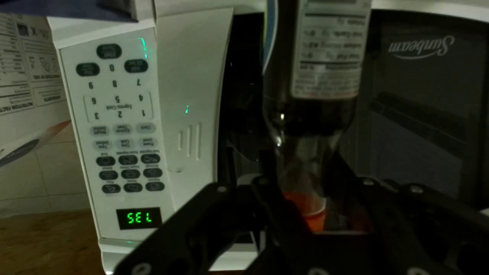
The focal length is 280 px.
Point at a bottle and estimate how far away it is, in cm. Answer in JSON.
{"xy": [316, 38], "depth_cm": 11.7}
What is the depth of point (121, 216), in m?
0.241
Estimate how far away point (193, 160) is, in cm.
20.2
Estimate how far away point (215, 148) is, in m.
0.201
